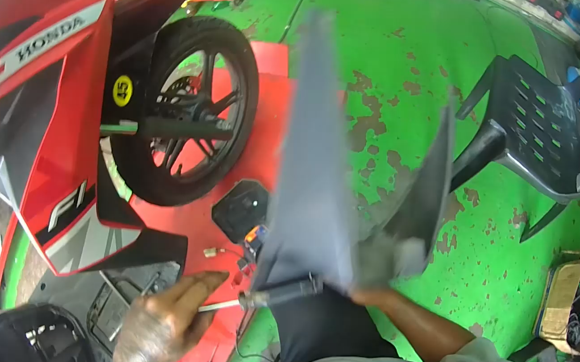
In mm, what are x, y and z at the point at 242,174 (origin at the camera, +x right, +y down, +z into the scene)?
(-141, -20, 816)

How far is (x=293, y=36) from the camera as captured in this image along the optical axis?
1.192 meters

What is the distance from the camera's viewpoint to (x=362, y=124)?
38.47 inches

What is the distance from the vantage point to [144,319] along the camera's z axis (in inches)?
8.85

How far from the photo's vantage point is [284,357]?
48.3 centimetres

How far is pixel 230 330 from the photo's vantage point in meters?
0.681

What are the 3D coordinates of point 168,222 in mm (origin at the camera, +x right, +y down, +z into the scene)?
(-377, 134, 797)

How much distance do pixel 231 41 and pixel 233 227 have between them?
1.646 feet

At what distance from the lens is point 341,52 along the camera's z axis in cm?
107.2

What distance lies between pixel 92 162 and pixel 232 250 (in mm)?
549

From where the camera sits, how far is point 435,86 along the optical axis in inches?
38.63

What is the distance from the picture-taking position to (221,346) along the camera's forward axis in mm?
659

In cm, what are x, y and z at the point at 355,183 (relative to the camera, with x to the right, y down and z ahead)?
(22.0, 0.8, 90.4)

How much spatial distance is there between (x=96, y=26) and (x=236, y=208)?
25.11 inches

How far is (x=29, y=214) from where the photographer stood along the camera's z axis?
0.545ft
